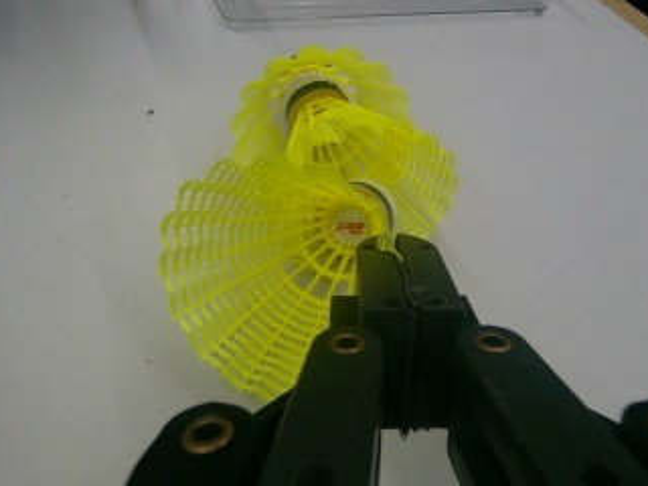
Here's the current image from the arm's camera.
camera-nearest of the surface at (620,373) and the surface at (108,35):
the surface at (620,373)
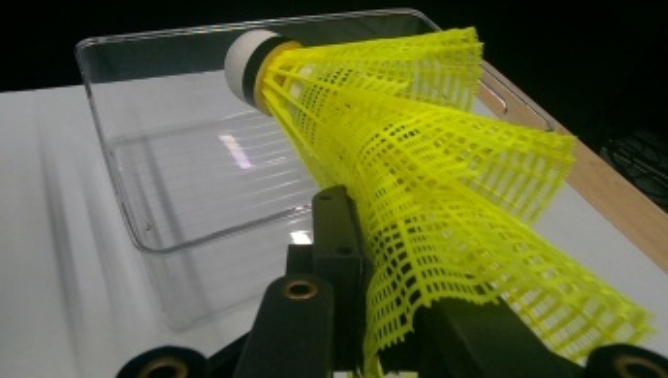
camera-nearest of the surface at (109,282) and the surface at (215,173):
the surface at (109,282)
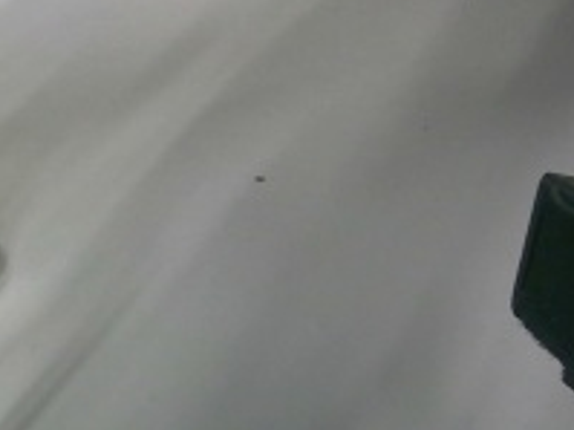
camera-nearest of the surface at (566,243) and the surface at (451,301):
the surface at (566,243)
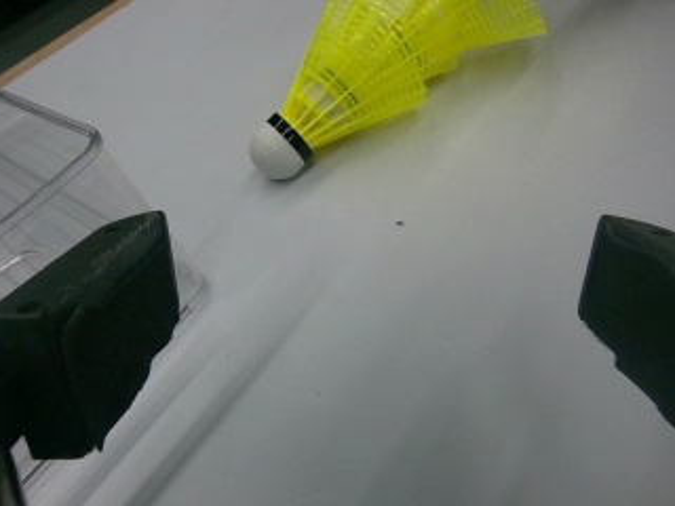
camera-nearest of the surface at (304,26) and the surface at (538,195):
the surface at (538,195)
